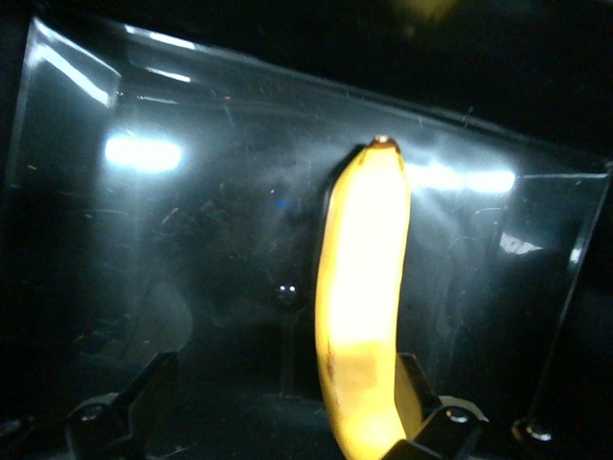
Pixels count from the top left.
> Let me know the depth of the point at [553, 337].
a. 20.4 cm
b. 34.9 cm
a
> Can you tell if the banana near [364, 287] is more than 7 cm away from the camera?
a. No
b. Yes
b
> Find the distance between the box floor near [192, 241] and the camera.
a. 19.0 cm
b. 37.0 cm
a
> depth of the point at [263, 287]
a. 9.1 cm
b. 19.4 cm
b
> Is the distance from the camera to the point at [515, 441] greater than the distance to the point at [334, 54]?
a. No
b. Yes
a
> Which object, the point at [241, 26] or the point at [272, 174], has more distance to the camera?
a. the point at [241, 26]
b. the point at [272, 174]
b
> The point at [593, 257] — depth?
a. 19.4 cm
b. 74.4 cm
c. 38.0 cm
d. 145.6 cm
a
